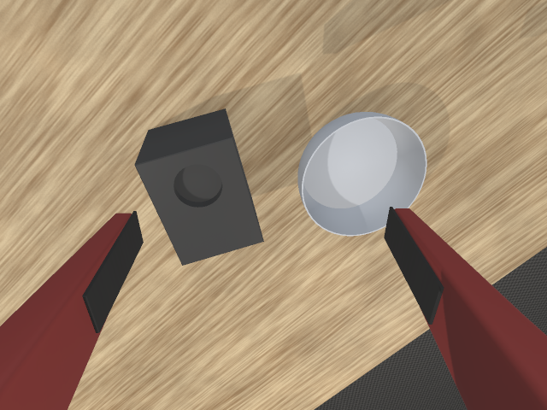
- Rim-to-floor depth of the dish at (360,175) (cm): 3 cm
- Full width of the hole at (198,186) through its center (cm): 3 cm
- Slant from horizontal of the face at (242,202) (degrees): 0 degrees
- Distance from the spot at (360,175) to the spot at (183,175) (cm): 14 cm
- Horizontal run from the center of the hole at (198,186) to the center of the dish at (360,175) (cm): 11 cm
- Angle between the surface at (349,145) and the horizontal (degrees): 0 degrees
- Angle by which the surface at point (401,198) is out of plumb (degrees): 6 degrees
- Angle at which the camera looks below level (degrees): 59 degrees
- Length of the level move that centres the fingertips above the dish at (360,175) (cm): 9 cm
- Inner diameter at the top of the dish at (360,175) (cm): 9 cm
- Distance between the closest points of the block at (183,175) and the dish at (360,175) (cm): 3 cm
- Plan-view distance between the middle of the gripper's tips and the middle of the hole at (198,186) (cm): 3 cm
